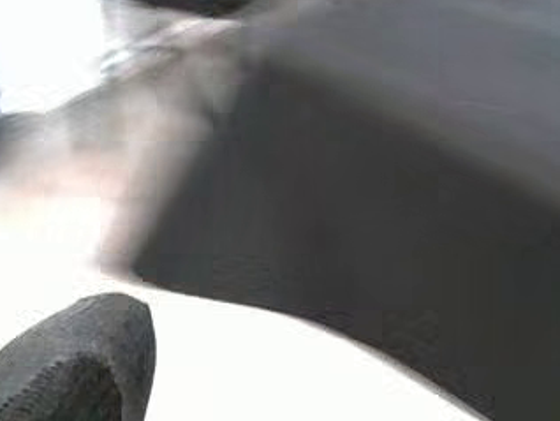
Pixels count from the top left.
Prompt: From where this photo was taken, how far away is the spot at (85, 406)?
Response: 0.078 m, roughly.

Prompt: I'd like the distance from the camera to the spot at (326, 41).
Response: Depth: 0.325 m.

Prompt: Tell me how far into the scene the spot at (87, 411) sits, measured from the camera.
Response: 0.078 m from the camera.

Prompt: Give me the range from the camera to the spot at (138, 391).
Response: The depth is 0.093 m.

